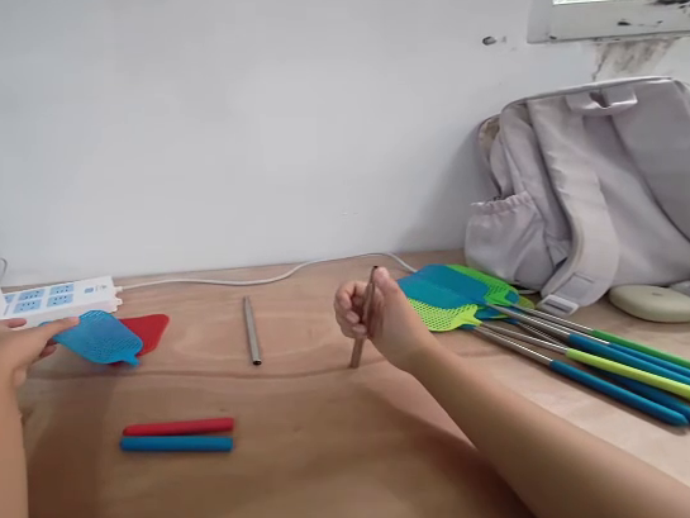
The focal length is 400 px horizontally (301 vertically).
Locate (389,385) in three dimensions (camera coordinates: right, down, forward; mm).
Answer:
(35, 157, 436)

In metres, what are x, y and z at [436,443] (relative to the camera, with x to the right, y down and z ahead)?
(0.063, 0.187, 0.372)

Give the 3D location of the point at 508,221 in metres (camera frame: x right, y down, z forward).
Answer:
(0.206, -0.071, 0.611)

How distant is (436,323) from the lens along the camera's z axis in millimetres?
544

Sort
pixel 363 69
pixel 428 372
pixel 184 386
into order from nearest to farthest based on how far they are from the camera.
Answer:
pixel 428 372 → pixel 184 386 → pixel 363 69

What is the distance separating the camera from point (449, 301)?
1.922 ft

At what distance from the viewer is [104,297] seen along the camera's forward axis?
0.530m

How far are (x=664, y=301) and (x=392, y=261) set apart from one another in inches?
12.35

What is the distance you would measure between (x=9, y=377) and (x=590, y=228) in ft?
2.141

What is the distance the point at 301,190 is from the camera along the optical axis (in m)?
0.647

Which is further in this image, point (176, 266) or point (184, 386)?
point (176, 266)

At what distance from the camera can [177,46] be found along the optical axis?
18.69 inches

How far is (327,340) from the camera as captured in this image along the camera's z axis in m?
0.507

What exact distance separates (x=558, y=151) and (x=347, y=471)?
0.568 metres

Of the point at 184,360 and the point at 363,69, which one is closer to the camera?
the point at 184,360

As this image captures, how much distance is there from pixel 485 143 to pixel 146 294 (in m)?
0.622

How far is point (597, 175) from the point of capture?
635 mm

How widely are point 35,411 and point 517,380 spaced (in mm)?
469

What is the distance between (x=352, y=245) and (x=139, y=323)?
383mm

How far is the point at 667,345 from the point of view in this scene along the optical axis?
0.550 m

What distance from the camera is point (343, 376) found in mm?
448

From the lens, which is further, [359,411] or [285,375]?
[285,375]

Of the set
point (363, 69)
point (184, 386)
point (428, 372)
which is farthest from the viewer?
point (363, 69)
